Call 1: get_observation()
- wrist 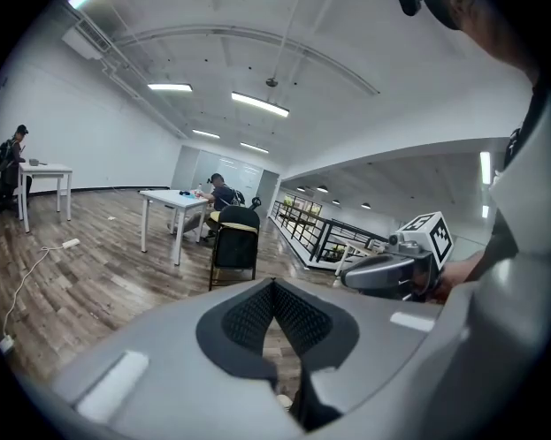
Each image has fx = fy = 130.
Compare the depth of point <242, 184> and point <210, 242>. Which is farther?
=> point <242, 184>
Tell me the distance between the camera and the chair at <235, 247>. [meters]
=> 1.29 metres
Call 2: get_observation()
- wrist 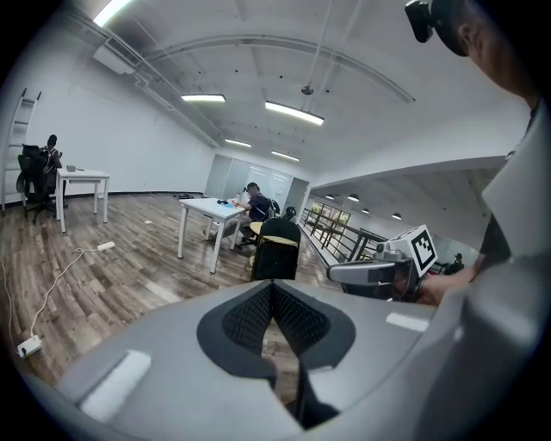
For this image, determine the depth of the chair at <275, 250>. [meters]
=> 1.23 metres
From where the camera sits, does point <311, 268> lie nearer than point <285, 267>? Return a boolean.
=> false
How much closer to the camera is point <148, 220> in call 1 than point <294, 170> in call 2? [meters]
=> 3.49 metres
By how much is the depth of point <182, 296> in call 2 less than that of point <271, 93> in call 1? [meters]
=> 1.58 metres
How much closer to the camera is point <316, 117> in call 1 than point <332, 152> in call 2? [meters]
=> 1.56 metres
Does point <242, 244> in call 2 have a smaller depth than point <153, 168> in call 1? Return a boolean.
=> true
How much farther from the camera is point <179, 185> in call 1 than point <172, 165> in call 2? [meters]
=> 1.29 metres
